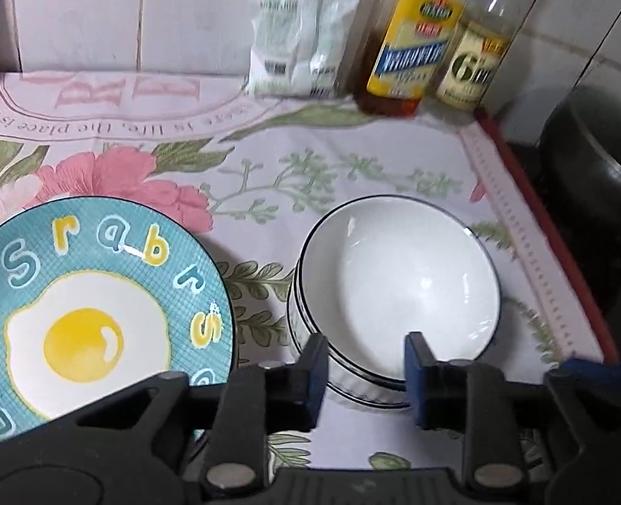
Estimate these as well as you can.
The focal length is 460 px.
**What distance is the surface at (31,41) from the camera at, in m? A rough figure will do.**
approx. 0.40 m

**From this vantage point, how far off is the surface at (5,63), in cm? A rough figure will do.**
approx. 41 cm

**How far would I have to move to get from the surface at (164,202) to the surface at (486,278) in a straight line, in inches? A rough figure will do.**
approx. 10 in

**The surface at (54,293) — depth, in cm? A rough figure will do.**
approx. 27 cm

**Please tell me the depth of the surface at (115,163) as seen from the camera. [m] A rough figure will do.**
approx. 0.38 m

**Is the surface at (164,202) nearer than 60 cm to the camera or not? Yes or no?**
yes

